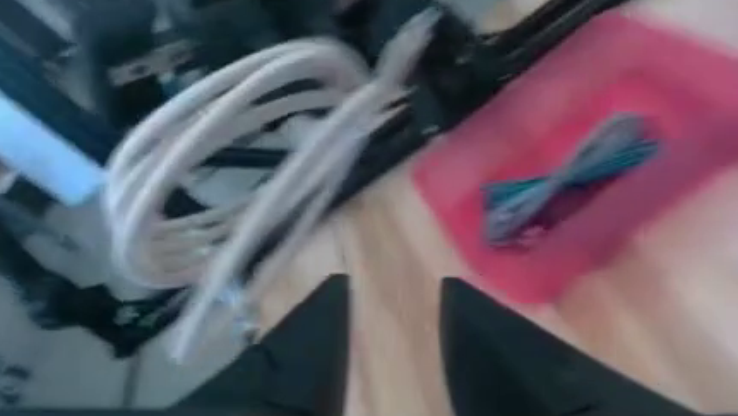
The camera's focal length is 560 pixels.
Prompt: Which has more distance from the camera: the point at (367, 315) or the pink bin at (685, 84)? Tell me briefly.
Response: I'd go with the point at (367, 315).

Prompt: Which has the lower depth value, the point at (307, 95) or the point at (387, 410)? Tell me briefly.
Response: That's the point at (307, 95).

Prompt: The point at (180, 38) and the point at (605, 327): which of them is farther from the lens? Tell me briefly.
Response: Probably the point at (605, 327).

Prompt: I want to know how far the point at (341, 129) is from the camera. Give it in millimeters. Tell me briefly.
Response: 264 mm.

